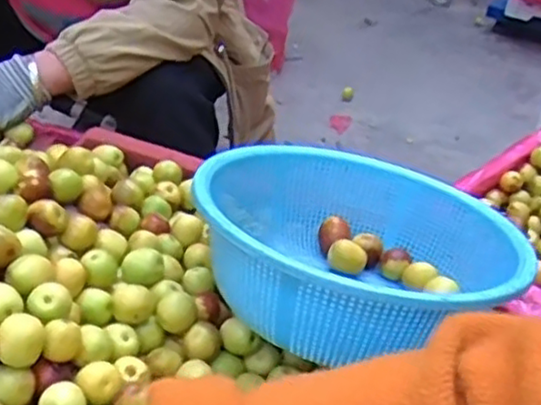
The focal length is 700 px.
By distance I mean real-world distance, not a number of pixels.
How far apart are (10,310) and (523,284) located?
0.351 m

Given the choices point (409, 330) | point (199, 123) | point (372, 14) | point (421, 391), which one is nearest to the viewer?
point (421, 391)

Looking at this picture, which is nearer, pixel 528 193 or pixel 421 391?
pixel 421 391

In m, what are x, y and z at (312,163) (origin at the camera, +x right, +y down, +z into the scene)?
(0.040, -0.037, 0.675)

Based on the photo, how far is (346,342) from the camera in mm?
480

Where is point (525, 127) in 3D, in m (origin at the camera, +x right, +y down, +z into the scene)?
(0.797, -0.235, 2.196)

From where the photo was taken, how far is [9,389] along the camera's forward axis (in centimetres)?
44.9

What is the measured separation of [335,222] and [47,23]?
673 mm

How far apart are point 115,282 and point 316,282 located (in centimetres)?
20.2

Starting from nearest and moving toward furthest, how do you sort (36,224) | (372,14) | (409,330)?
(409,330) < (36,224) < (372,14)

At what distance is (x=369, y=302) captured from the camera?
0.445 meters

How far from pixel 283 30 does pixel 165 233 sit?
148.8cm

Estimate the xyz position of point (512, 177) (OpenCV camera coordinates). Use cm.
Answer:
(33.6, -3.5, 97.5)

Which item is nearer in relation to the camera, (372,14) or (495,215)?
(495,215)

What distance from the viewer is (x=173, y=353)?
0.536 meters

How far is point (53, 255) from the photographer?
1.827 ft

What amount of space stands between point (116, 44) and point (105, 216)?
300 millimetres

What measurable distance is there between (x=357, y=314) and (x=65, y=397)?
0.192 m

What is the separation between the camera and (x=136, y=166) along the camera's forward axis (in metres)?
0.797

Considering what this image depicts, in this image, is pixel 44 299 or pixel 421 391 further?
pixel 44 299

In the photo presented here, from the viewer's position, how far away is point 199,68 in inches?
42.71

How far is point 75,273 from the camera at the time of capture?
1.753 ft

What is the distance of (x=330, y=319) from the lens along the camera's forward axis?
1.541 feet
